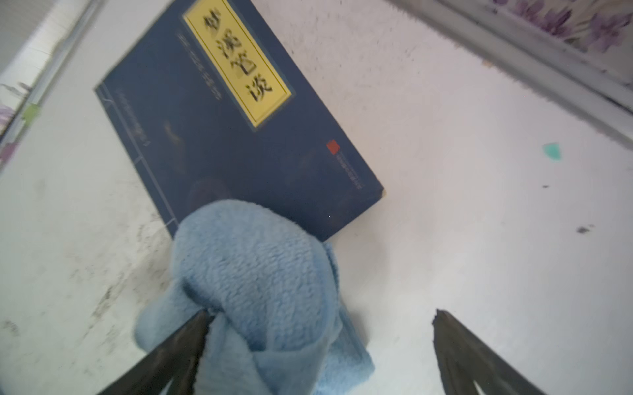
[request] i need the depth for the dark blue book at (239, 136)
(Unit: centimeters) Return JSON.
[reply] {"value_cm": 14.2}
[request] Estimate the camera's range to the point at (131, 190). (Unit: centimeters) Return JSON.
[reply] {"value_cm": 16.7}
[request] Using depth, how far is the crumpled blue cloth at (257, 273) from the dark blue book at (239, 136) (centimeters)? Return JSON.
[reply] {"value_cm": 8.4}
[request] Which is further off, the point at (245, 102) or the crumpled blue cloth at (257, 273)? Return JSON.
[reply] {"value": "point at (245, 102)"}
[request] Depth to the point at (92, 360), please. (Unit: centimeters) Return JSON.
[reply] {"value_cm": 16.6}
